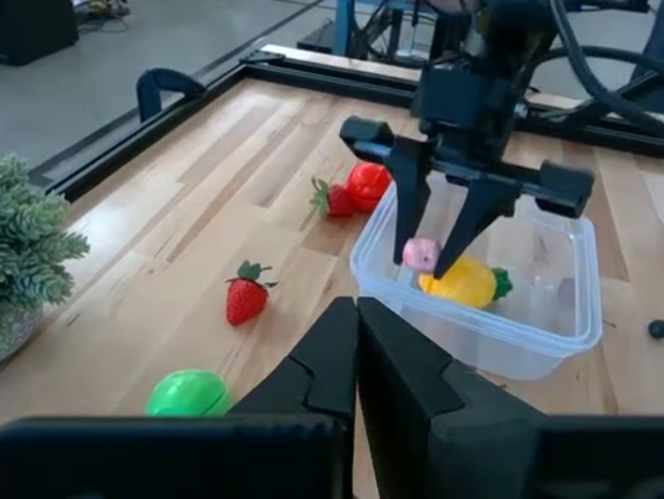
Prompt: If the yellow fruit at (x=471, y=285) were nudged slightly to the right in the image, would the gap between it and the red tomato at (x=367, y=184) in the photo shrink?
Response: No.

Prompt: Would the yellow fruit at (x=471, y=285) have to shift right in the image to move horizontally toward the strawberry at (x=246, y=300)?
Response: No.

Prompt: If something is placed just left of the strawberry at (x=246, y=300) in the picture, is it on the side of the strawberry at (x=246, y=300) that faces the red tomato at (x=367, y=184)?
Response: No.

